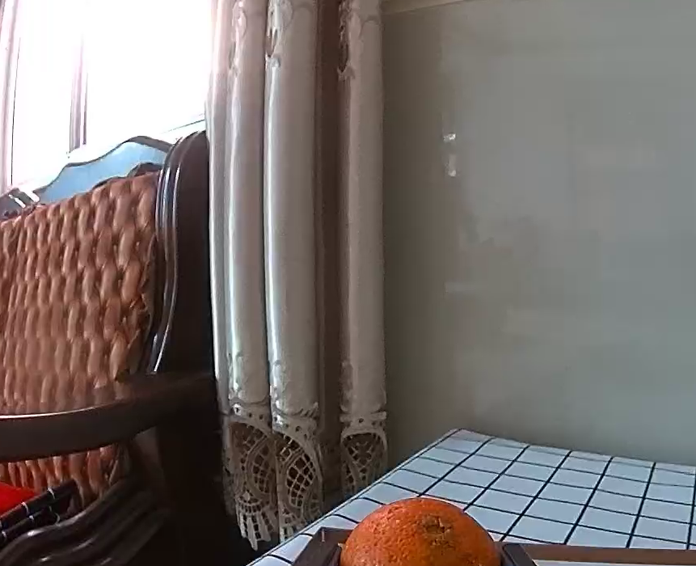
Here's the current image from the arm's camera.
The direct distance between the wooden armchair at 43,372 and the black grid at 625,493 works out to eight hundred fifty-two millimetres.
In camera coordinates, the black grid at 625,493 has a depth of four hundred eighty-three millimetres.
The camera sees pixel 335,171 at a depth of six hundred ninety-seven millimetres.
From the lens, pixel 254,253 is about six hundred eighty-three millimetres away.
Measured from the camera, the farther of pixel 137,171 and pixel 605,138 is pixel 137,171.
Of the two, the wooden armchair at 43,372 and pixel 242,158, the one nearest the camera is pixel 242,158.
